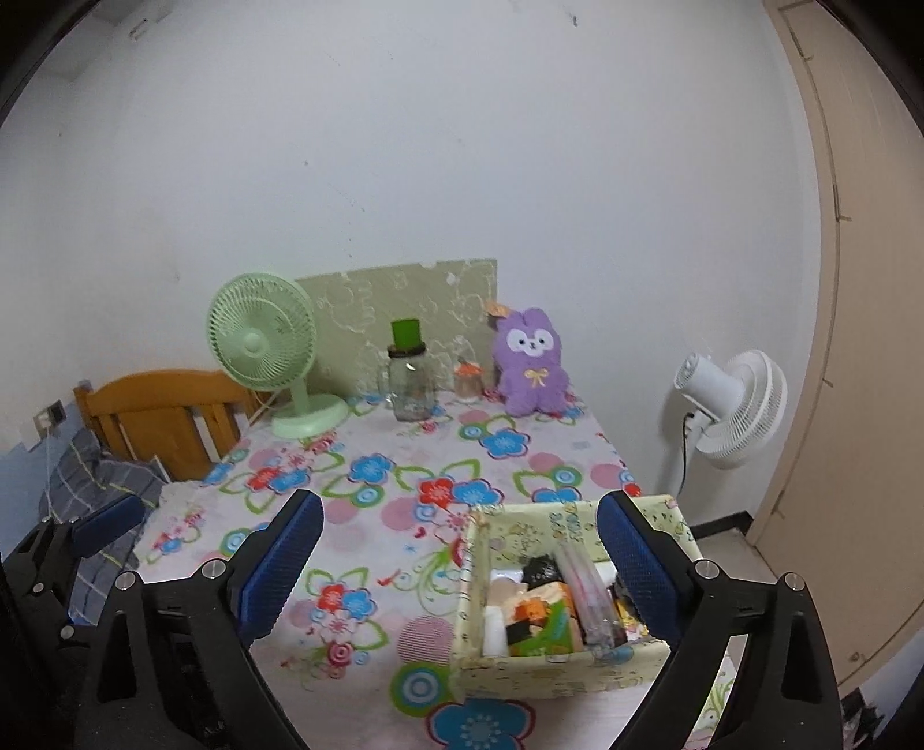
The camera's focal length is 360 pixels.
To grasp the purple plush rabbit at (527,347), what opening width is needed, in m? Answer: About 0.119 meters across.
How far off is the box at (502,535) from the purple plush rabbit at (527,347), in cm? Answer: About 42.4 centimeters.
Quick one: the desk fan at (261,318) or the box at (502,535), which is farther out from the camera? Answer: The desk fan lies farther out.
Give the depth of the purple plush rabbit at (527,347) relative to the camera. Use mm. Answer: It's 663 millimeters away.
